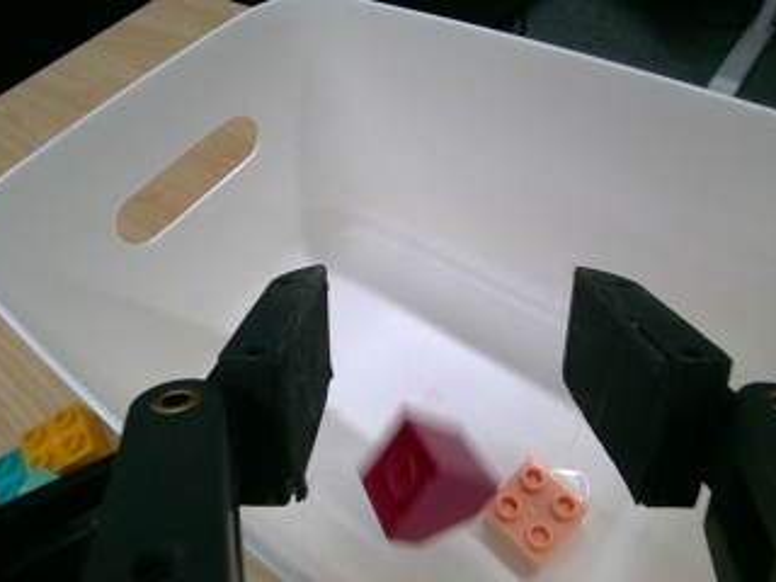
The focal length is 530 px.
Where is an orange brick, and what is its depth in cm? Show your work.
Location: (534, 512)
Endpoints: (506, 545), (560, 483)
Span in pixels = √((560 - 506)² + (545 - 483)²) = 82 px
True span ≈ 3.4 cm
Depth = focal length · true span / span in pixels = 530 · 3.4 / 82 = 22.0 cm
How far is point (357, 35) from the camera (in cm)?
23.7
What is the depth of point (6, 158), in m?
0.437
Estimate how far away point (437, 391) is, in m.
0.274
